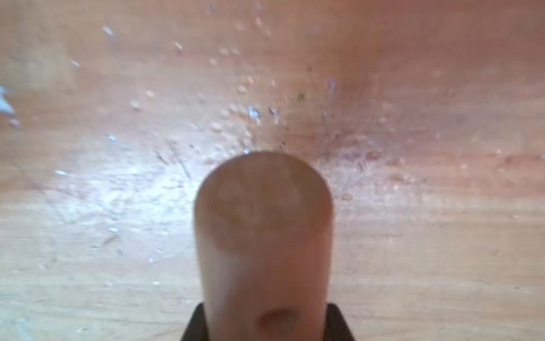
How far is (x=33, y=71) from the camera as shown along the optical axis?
4.77 inches

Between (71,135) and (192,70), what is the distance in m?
0.050

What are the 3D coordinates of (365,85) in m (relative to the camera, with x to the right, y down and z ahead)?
(0.029, -0.026, 0.114)

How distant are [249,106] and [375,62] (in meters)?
0.042

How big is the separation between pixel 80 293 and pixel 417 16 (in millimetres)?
163

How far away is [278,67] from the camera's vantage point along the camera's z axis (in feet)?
0.374

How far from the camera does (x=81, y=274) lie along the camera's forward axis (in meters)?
0.159

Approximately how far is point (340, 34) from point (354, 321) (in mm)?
108

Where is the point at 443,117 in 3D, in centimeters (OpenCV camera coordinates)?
(5.5, -1.6, 11.7)

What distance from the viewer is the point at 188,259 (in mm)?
151

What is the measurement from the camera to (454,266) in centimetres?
14.3

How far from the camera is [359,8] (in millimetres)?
104

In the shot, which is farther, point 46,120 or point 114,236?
point 114,236

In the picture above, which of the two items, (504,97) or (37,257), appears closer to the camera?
(504,97)

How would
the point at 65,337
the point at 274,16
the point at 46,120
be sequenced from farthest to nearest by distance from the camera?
1. the point at 65,337
2. the point at 46,120
3. the point at 274,16

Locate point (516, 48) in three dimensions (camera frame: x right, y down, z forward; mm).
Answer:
(73, -34, 106)

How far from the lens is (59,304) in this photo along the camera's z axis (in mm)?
168

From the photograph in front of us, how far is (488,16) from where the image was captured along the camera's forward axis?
4.03 inches

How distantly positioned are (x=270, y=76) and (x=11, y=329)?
161 millimetres

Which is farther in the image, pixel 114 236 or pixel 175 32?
pixel 114 236

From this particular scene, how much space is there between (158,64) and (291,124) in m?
0.046

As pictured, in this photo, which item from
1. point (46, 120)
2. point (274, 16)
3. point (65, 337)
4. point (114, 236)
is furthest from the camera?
point (65, 337)

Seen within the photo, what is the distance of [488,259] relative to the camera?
14.0 centimetres
